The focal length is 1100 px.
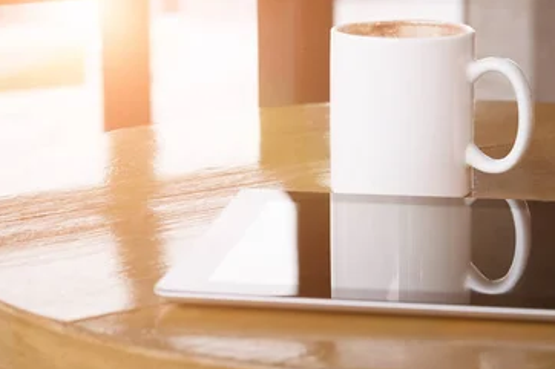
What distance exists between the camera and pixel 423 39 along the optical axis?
684 mm

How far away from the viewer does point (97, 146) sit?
0.95 meters

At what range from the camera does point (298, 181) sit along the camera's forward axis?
32.1 inches

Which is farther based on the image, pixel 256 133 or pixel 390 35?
pixel 256 133

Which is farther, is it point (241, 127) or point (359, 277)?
point (241, 127)

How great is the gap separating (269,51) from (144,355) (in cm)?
114

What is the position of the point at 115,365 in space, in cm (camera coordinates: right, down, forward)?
(-8, 9, 53)

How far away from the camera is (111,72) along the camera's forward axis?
1.69m

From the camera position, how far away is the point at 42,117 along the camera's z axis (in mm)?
12314

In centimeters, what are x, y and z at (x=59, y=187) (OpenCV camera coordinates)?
(-16, 0, 81)

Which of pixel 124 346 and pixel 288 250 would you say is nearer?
pixel 124 346

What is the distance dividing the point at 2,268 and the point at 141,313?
0.12 m

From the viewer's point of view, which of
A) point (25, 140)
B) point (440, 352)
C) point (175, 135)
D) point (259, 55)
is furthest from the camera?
point (25, 140)

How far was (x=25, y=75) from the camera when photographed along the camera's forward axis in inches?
507

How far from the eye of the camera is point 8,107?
11.7 metres

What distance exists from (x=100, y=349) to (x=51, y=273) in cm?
11

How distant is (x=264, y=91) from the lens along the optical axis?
1.64 metres

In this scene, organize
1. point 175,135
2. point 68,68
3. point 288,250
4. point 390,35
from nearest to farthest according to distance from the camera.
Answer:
1. point 288,250
2. point 390,35
3. point 175,135
4. point 68,68

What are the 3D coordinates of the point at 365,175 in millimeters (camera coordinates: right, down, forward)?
(57, -6, 704)

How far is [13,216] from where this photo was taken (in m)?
0.74

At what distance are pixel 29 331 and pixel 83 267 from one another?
75 millimetres

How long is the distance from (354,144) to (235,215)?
0.29 ft

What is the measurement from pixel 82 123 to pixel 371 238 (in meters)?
11.3
